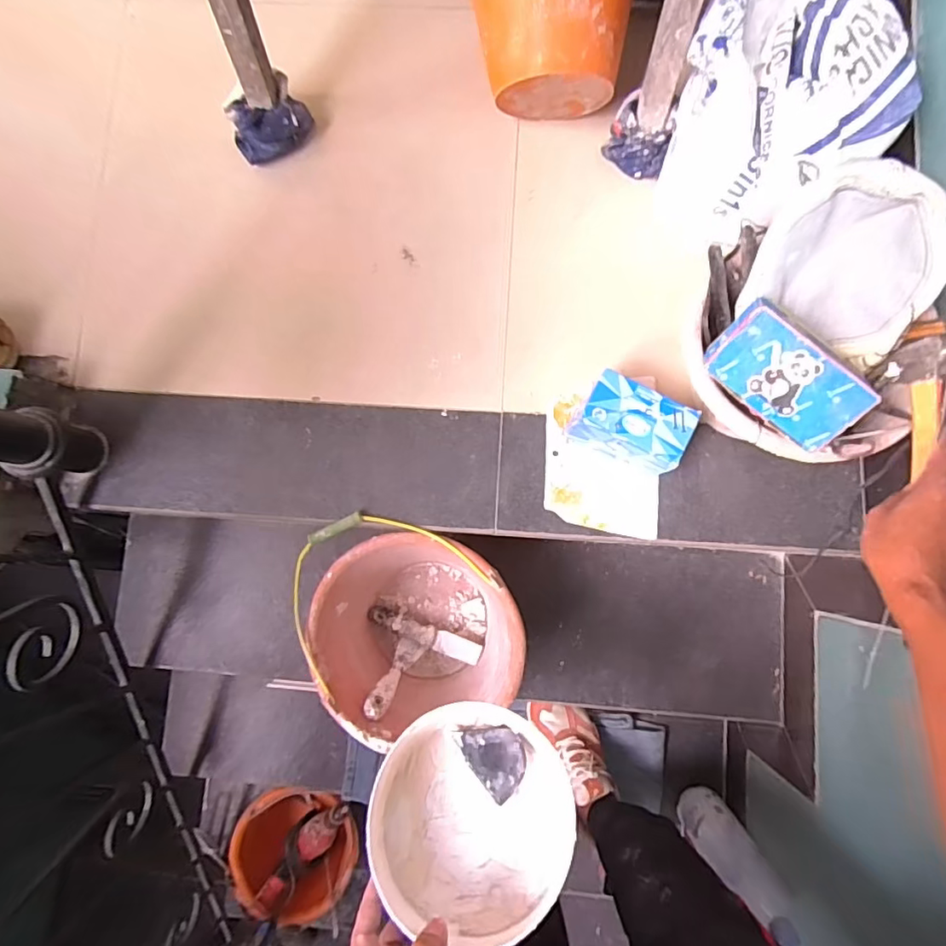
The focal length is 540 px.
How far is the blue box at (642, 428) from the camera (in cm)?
67.9
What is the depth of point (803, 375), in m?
0.502
